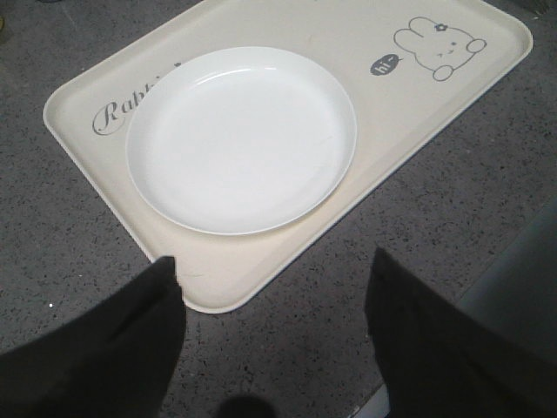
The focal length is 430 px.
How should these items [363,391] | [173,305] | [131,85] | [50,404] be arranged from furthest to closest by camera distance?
[131,85] > [363,391] > [173,305] > [50,404]

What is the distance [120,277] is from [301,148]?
0.550 feet

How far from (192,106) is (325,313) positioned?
0.21 m

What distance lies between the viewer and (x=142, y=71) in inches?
16.03

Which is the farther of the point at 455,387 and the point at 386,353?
the point at 386,353

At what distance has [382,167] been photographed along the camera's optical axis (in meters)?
0.33

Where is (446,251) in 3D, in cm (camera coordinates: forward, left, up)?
(29.6, -11.5, -4.2)

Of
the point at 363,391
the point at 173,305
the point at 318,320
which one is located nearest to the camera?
the point at 173,305

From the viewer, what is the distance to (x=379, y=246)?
30.2cm

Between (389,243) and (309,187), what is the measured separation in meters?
0.07

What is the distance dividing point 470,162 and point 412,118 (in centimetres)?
5.8

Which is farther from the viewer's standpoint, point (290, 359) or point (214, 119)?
point (214, 119)

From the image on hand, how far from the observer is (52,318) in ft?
0.97

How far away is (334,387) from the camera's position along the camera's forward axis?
0.26m

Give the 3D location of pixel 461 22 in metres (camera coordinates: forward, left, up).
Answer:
(0.405, -0.172, 0.158)

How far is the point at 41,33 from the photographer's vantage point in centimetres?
45.0

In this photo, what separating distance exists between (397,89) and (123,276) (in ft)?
0.88

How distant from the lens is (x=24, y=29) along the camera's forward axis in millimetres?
457

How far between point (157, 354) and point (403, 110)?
0.31 meters

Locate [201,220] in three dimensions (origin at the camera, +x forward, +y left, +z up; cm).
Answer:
(32.0, 5.8, -2.3)

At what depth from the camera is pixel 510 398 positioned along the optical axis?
6.2 cm

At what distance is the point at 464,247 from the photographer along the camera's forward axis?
0.30 metres
